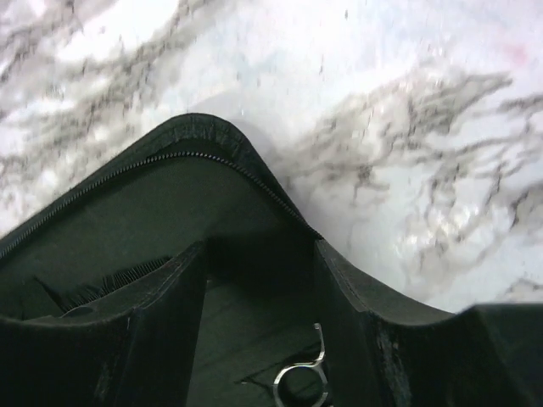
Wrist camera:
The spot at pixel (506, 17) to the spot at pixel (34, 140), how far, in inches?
Straight line: 8.9in.
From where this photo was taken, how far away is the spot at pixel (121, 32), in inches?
Depth: 6.2in.
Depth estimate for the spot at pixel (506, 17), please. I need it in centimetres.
Around 12.7cm.
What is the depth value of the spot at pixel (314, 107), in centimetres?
Somewhere near 14.6cm.
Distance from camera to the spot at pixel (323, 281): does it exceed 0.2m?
no
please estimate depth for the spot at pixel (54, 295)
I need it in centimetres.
Its depth is about 17.6cm.
